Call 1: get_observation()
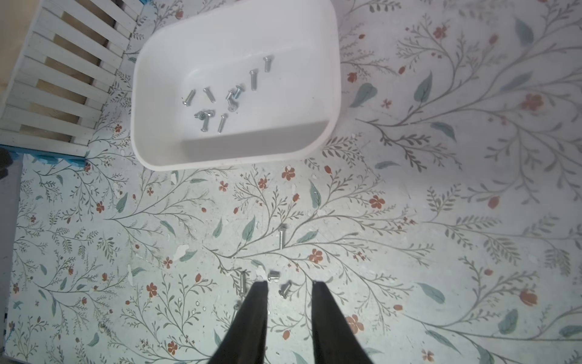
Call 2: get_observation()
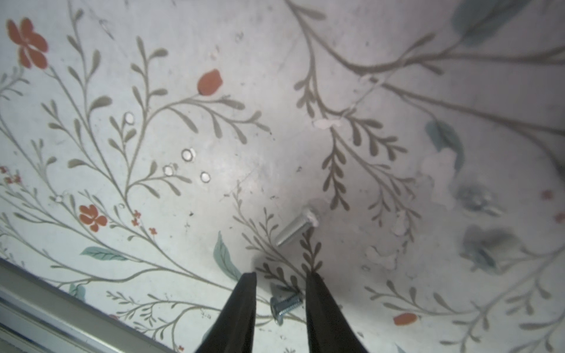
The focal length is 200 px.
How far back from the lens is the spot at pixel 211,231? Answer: Around 9.8 cm.
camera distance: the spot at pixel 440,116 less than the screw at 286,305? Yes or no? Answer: yes
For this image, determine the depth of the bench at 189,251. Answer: Depth: 10.4 cm.
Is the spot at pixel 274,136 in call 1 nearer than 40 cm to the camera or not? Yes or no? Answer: yes
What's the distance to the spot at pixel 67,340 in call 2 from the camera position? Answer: Roughly 14.2 cm from the viewpoint.
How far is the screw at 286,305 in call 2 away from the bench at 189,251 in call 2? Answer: Looks like 5.7 cm.
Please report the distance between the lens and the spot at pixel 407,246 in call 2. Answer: Roughly 8.6 cm from the viewpoint.
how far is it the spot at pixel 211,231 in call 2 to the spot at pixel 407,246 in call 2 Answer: ~9.0 cm
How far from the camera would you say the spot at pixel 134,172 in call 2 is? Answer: I'd estimate 9.5 cm.
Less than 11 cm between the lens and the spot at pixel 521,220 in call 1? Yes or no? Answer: no
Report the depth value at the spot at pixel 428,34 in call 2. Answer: I'd say 6.4 cm.
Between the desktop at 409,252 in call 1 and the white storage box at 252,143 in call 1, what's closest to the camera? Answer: The nearer one is the desktop.
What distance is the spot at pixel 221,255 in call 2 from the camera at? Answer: Estimated at 10.2 cm.
